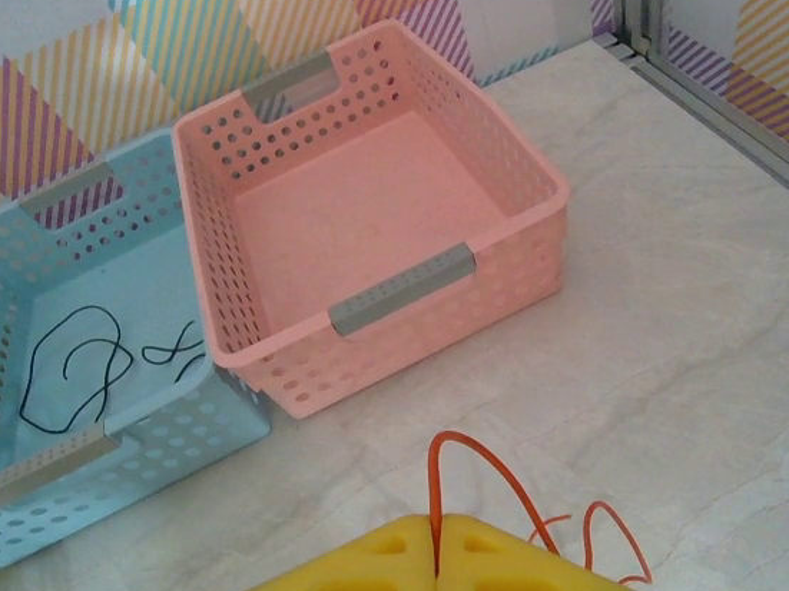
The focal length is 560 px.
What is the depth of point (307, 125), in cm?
50.0
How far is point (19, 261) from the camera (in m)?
0.490
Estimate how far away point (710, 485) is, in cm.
26.9
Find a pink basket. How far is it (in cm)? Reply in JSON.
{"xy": [364, 205], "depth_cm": 46.2}
